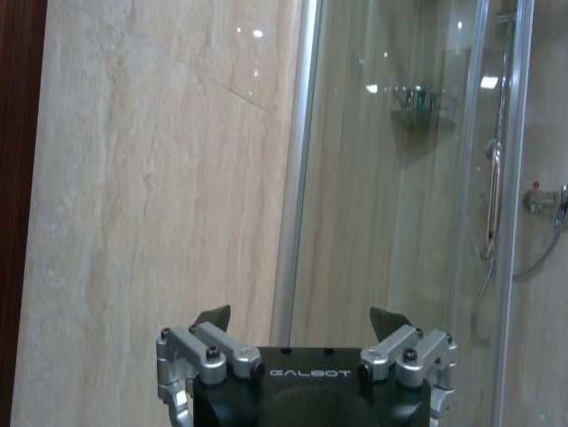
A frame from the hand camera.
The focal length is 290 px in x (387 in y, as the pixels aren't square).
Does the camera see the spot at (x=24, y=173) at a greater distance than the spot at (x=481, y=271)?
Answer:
no
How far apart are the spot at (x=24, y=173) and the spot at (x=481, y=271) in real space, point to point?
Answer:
69.7 cm
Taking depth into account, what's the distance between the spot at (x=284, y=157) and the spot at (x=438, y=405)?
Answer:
64.0 cm
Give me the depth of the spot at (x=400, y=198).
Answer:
62.2 cm
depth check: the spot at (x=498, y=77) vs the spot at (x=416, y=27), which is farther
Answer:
the spot at (x=416, y=27)
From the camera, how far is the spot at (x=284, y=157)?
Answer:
75.1 cm
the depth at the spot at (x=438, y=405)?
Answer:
14.1 cm
